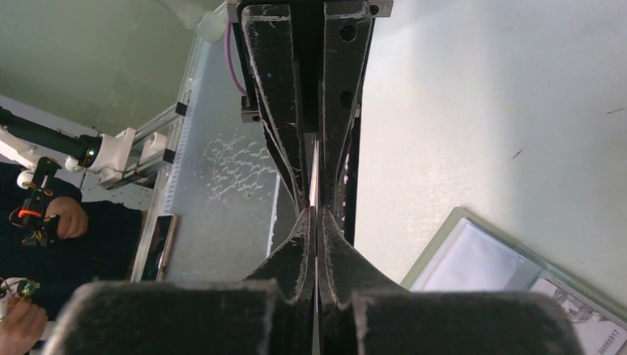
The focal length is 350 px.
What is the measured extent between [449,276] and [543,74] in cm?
19.2

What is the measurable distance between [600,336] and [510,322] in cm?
26.7

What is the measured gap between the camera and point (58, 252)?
0.858 m

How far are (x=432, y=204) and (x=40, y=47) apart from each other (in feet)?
5.589

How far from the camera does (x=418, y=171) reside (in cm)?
35.2

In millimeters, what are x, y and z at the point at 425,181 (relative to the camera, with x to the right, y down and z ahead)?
(111, 4, 342)

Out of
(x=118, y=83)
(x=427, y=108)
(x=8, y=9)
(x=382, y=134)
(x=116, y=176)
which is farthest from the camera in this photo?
(x=118, y=83)

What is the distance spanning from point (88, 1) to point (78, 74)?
425 mm

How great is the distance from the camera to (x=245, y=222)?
52.5 centimetres

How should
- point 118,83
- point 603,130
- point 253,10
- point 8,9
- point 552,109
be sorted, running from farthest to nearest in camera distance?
point 118,83 → point 8,9 → point 552,109 → point 603,130 → point 253,10

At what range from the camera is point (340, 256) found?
0.307 ft

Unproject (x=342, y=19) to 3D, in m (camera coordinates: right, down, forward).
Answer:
(0.013, -0.070, 0.155)

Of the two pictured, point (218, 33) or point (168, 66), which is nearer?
point (218, 33)

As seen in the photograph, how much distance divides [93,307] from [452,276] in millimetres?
300

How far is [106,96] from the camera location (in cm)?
166.8

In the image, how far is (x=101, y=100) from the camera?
169.1cm

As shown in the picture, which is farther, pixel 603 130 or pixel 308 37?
pixel 603 130

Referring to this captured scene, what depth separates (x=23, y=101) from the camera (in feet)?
5.586

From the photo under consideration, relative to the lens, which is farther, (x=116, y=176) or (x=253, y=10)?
(x=116, y=176)

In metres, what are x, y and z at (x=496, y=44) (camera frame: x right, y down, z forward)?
(0.180, -0.130, 0.335)

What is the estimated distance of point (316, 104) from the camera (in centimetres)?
20.0

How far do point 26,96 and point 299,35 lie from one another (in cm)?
204.0

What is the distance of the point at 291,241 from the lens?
0.343 ft
